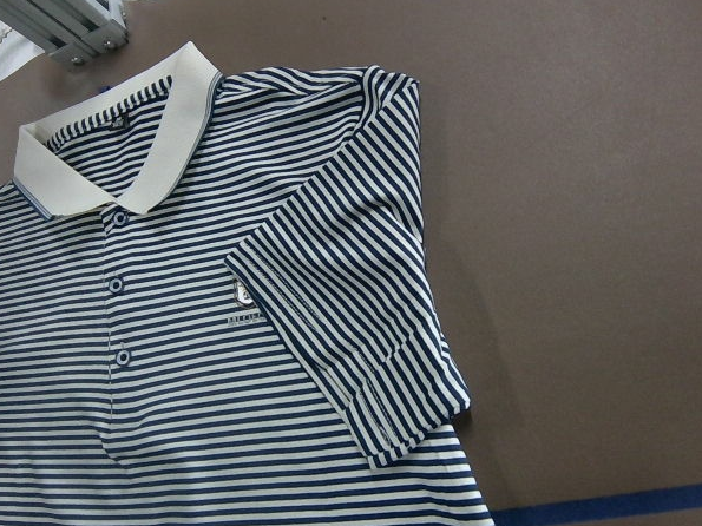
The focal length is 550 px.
Q: Would you say the point at x=70, y=258 or the logo at pixel x=242, y=297 is farther from the camera?
A: The point at x=70, y=258
Q: Report the depth value at the point at x=286, y=429. In inches, please.
A: ~12 inches
Q: Distance from the logo at pixel x=242, y=297 to the point at x=137, y=433? In inches, please.
A: ~4 inches
Q: Next: depth of the point at x=204, y=316 minus depth of the point at x=522, y=327. In inches, please.
A: ~3 inches
Q: what depth is the point at x=2, y=201 at
In inches, please.
A: ~17 inches
Q: Along the viewing direction, how far away is the point at x=190, y=201? In inches, please.
A: ~15 inches
